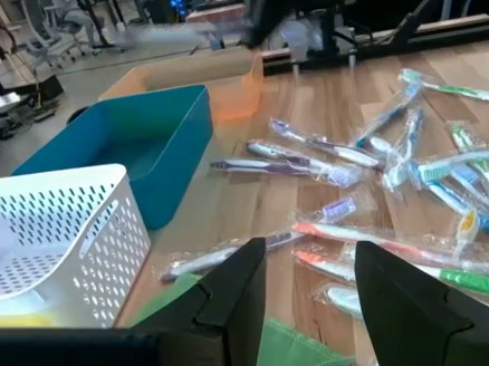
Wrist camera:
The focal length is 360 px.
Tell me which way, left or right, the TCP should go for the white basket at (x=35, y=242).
Left.
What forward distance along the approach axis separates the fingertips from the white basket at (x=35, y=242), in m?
0.244 m.
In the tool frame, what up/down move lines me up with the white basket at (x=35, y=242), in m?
0.117 m down.
